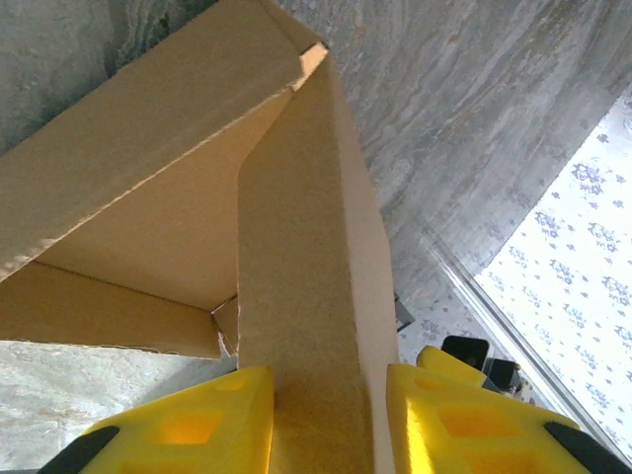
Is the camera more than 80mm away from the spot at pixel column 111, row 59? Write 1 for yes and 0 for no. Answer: 1
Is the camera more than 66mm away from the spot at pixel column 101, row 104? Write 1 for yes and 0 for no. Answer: 1
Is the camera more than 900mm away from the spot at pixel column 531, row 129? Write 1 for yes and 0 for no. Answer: 0
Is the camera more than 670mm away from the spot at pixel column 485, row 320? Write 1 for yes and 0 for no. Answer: 1
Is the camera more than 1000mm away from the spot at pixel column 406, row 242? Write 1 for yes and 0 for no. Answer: 0
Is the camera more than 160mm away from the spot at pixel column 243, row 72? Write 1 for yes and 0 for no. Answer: 0
